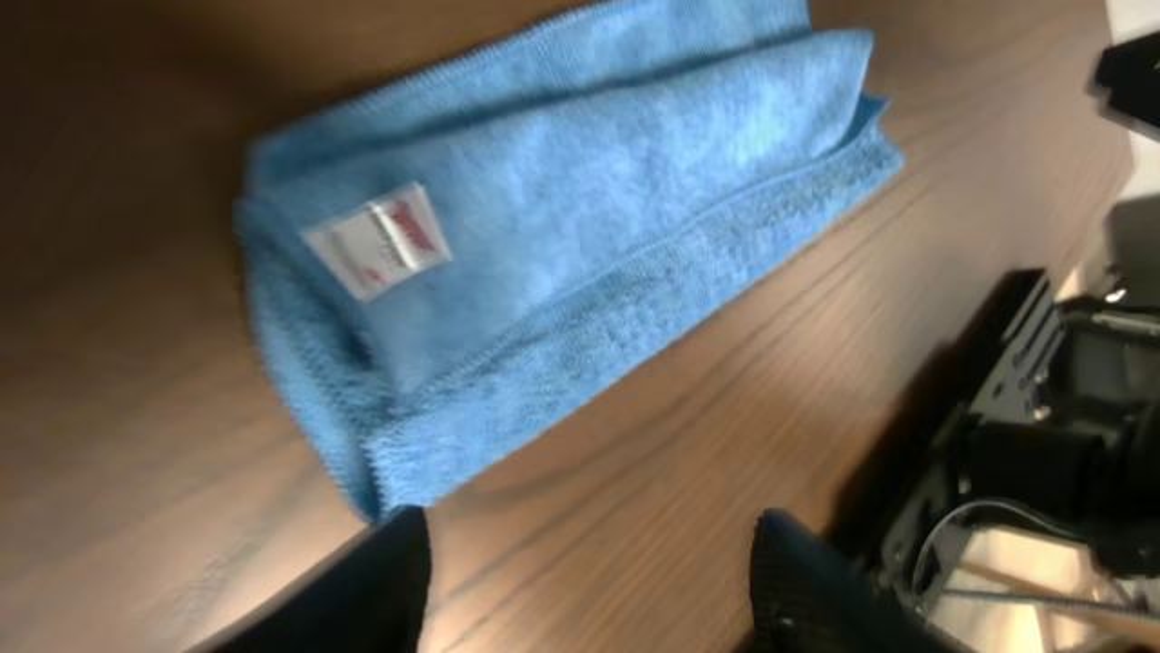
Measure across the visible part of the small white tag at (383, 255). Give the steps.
Real span ~ 2.1 cm
Opposite edges: (361, 208), (396, 281)
Span in the image = sqrt((396 - 361)**2 + (281 - 208)**2) = 81 px
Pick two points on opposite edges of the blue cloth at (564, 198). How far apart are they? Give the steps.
Real span ~ 12.4 cm
Opposite edges: (472, 54), (661, 349)
Span in the image = sqrt((661 - 472)**2 + (349 - 54)**2) = 350 px
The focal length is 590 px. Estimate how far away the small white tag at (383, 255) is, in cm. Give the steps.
Depth = focal length * real span / span in the image = 590 * 2.1 / 81 = 15.3 cm
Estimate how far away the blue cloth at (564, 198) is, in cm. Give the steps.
Depth = focal length * real span / span in the image = 590 * 12.4 / 350 = 20.9 cm
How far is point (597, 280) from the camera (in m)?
0.218
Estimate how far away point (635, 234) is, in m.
0.225
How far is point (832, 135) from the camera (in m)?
0.290
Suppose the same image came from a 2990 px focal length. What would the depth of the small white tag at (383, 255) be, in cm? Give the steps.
Depth = focal length * real span / span in the image = 2990 * 2.1 / 81 = 77.5 cm
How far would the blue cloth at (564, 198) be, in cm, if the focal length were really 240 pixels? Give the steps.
Depth = focal length * real span / span in the image = 240 * 12.4 / 350 = 8.5 cm
